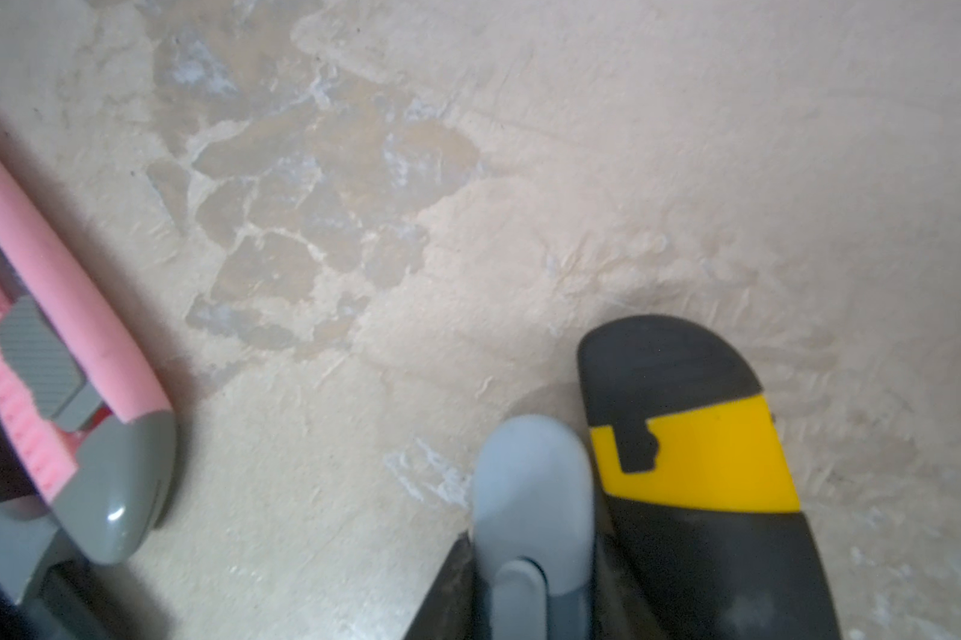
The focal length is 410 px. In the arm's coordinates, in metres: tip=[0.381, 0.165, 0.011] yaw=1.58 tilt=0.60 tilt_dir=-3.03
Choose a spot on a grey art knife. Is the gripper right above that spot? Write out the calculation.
Grey art knife: pixel (530, 476)
Spot straight below the gripper: (534, 570)
Error right in the image ≈ -0.001 m
Error up in the image ≈ 0.022 m
Image right, in the arm's axes = (cos(yaw), sin(yaw)) = (cos(1.58), sin(1.58)) = (-0.009, 1.000)
Image up, in the arm's axes = (-sin(yaw), cos(yaw)) = (-1.000, -0.009)
Move = error right × image right + error up × image up = -0.001 × (-0.009, 1.000) + 0.022 × (-1.000, -0.009) = (-0.022, -0.001) m
Target = tip + move = (0.381, 0.165) + (-0.022, -0.001) = (0.359, 0.164) m
Distance to move = √((-0.022)² + (-0.001)²) = 0.022 m
Lined up (within 0.02 m)? 0.022 ≥ 0.02, so no
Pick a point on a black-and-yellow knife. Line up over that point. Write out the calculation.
Black-and-yellow knife: pixel (692, 456)
Spot straight below the gripper: (534, 570)
Error right in the image ≈ 0.033 m
Error up in the image ≈ 0.027 m
Image right, in the arm's axes = (cos(yaw), sin(yaw)) = (cos(1.58), sin(1.58)) = (-0.009, 1.000)
Image up, in the arm's axes = (-sin(yaw), cos(yaw)) = (-1.000, -0.009)
Move = error right × image right + error up × image up = 0.033 × (-0.009, 1.000) + 0.027 × (-1.000, -0.009) = (-0.027, 0.033) m
Target = tip + move = (0.381, 0.165) + (-0.027, 0.033) = (0.354, 0.198) m
Distance to move = √((-0.027)² + 0.033²) = 0.043 m
Already lined up (within 0.02 m)? 0.043 ≥ 0.02, so no
